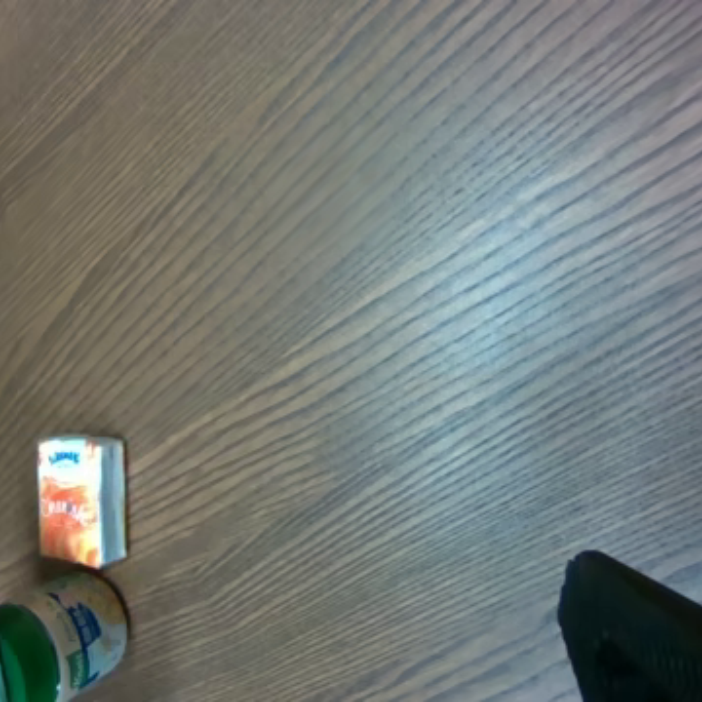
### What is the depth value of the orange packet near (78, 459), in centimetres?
roughly 38.2 centimetres

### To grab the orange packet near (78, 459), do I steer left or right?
left

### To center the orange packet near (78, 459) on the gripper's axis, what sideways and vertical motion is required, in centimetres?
11.2 centimetres to the left / 14.8 centimetres down

